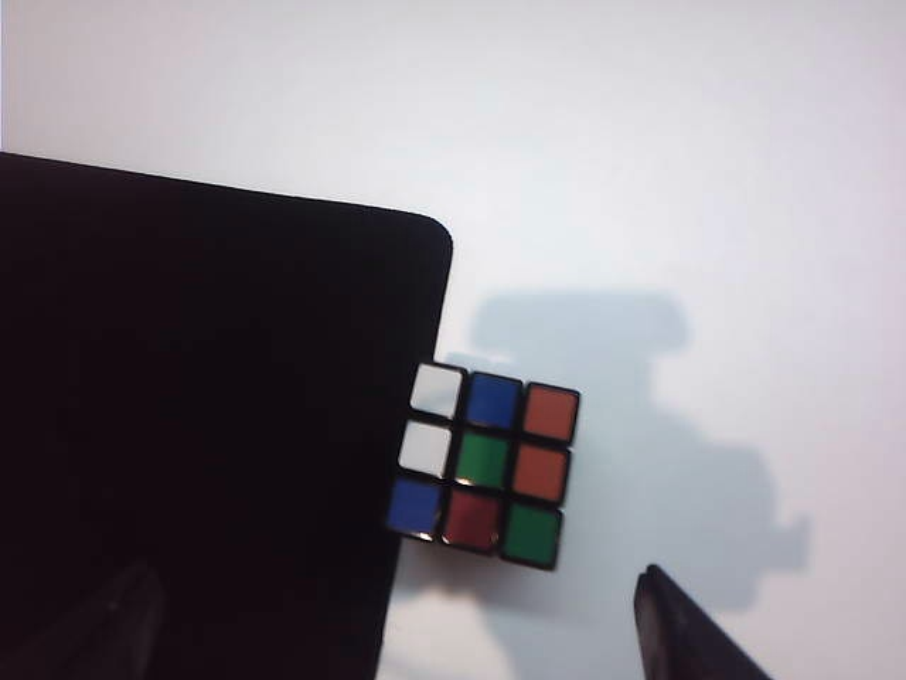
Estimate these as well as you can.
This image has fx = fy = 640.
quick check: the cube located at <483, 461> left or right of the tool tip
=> right
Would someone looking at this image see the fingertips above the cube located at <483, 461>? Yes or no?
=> no
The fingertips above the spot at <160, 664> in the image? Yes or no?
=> yes
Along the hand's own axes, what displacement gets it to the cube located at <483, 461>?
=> 0.014m to the right, 0.062m down and 0.096m forward
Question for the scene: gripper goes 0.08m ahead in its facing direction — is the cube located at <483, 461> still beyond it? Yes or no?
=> yes
